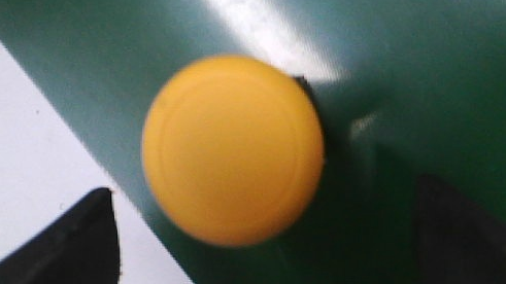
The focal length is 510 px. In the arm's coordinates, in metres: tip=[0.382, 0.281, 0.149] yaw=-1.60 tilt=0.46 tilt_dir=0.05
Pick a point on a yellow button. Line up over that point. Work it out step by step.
Yellow button: pixel (232, 141)
Where the gripper would land: (272, 221)
Offset right in the image ≈ -0.009 m
Offset up in the image ≈ 0.018 m
Image right, in the arm's axes = (cos(yaw), sin(yaw)) = (cos(-1.60), sin(-1.60)) = (-0.029, -1.000)
Image up, in the arm's axes = (-sin(yaw), cos(yaw)) = (1.000, -0.029)
Move = offset right · image right + offset up · image up = -0.009 · (-0.029, -1.000) + 0.018 · (1.000, -0.029) = (0.018, 0.008) m
Target = tip + move = (0.382, 0.281) + (0.018, 0.008) = (0.400, 0.289) m
Distance to move = √(0.018² + 0.008²) = 0.01970 m
Already lined up (within 0.02 m)? 0.01970 < 0.02, so yes
